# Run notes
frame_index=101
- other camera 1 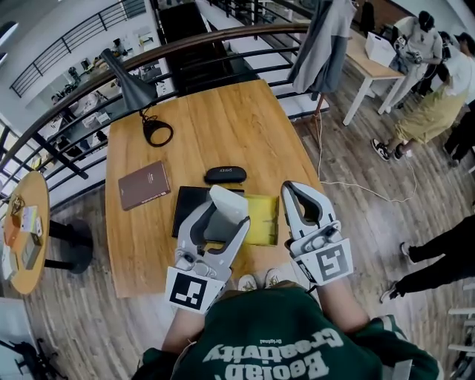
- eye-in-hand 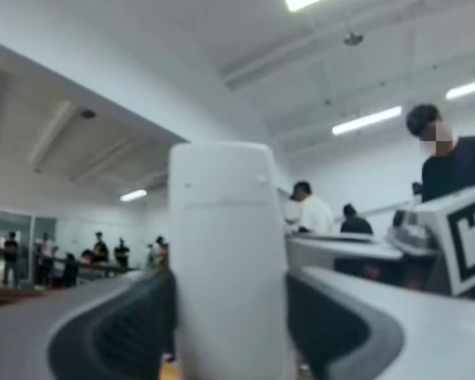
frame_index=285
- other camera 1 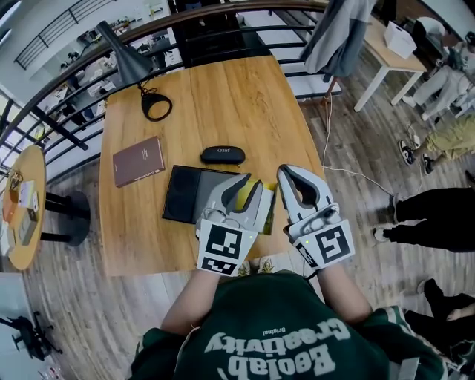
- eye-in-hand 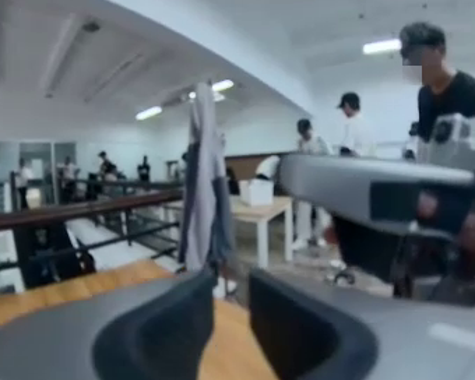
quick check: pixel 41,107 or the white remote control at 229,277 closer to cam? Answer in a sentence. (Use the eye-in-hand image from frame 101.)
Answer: In the depth comparison of pixel 41,107 and the white remote control at 229,277, the closer one is the white remote control at 229,277.
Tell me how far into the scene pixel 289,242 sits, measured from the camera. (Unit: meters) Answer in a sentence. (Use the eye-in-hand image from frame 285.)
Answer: In camera coordinates, pixel 289,242 has a depth of 2.28 m.
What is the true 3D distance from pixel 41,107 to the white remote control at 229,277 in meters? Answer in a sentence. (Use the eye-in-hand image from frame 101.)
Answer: Going straight from pixel 41,107 to the white remote control at 229,277 covers 4.26 m.
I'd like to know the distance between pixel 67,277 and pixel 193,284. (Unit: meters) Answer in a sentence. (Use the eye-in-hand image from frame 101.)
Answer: The straight-line distance between pixel 67,277 and pixel 193,284 is 4.24 m.
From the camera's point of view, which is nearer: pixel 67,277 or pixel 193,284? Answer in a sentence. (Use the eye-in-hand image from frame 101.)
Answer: Of pixel 67,277 and pixel 193,284, nearest the camera position is pixel 193,284.
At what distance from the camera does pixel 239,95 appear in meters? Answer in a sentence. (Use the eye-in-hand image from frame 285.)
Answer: Pixel 239,95 has a depth from the camera of 4.47 m.
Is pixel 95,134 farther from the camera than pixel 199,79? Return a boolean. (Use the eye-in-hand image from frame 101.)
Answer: true
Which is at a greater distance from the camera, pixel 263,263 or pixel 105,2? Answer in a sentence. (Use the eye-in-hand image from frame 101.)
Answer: Of the pair pixel 263,263 and pixel 105,2, the one farther out is pixel 105,2.
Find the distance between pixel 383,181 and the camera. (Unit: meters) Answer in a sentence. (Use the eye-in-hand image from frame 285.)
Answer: Judging by eye, pixel 383,181 is 0.09 m from the camera.
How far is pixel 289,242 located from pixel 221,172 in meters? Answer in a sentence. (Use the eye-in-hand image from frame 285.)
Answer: The segment joining pixel 289,242 and pixel 221,172 has a length of 1.43 m.
